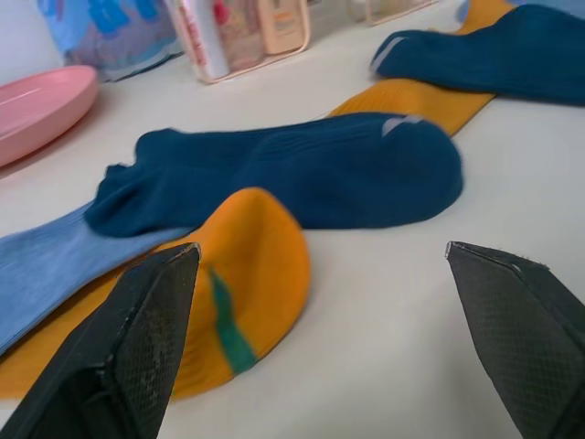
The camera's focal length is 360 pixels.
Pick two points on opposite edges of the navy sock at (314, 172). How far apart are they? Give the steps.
True size ≈ 19.8 cm
Opposite edges: (105, 180), (460, 167)
Size in the image = √((460 − 105)² + (180 − 167)²) = 355 px
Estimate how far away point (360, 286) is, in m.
0.140
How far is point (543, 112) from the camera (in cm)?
19.3
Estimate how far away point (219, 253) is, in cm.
12.9
